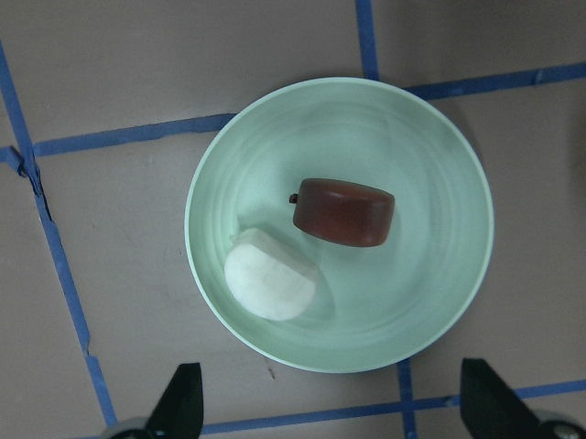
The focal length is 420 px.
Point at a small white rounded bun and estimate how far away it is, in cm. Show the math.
Location: (271, 279)
Edge pixels: (228, 254), (309, 303)
Size in the image = sqrt((309 - 228)**2 + (303 - 254)**2) = 95 px
Physical size ~ 6.2 cm
Depth = focal length * physical size / size in the image = 420 * 6.2 / 95 = 27.4 cm
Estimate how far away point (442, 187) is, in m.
0.266
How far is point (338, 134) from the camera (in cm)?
25.9
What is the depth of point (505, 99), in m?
0.253
